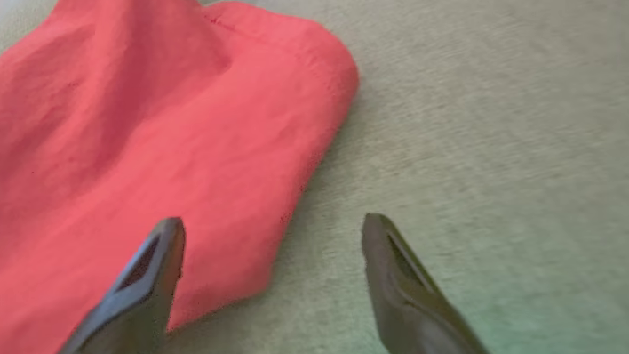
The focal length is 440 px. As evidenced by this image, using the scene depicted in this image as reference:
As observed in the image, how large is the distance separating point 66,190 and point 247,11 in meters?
0.12

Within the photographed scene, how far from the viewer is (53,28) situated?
193 millimetres

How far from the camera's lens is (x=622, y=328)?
10.6 centimetres

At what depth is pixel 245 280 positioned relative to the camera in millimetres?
121

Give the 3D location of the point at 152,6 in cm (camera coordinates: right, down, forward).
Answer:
(-7.4, -7.8, 19.7)

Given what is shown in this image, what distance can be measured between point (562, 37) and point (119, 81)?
177 mm

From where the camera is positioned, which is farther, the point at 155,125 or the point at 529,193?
the point at 155,125

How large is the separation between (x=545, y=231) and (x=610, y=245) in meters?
0.01

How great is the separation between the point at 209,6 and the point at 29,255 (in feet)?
0.50

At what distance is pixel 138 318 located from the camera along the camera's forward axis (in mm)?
78

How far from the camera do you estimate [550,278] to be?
0.380ft

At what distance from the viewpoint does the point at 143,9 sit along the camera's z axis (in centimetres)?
19.3

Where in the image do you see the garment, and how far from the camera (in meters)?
[35, 195], 0.152 meters

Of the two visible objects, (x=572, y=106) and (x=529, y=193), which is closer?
(x=529, y=193)

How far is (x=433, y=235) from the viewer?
5.08 inches

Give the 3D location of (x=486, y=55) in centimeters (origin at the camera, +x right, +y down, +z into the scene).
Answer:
(6.7, -4.7, 18.1)

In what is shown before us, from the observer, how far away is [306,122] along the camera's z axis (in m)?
0.15

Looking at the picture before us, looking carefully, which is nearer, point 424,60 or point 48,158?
point 48,158
